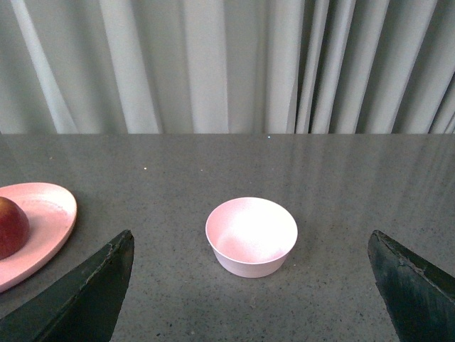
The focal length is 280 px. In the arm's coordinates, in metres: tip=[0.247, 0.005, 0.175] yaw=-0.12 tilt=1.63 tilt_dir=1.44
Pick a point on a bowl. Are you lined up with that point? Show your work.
Bowl: at (251, 237)
Where the gripper would land if lowered straight down: below the picture
Gap right in the picture ≈ 0.022 m
Gap up in the picture ≈ 0.261 m
Picture right, in the arm's axes = (cos(yaw), sin(yaw)) = (cos(-0.12), sin(-0.12)) = (0.993, -0.120)
Picture up, in the arm's axes = (-sin(yaw), cos(yaw)) = (0.120, 0.993)
Move = gap right · picture right + gap up · picture up = 0.022 · (0.993, -0.120) + 0.261 · (0.120, 0.993) = (0.053, 0.257) m
New position = tip + move = (0.247, 0.005) + (0.053, 0.257) = (0.300, 0.262) m
Distance to move = √(0.053² + 0.257²) = 0.262 m
Lined up (within 0.02 m)? 0.262 ≥ 0.02, so no
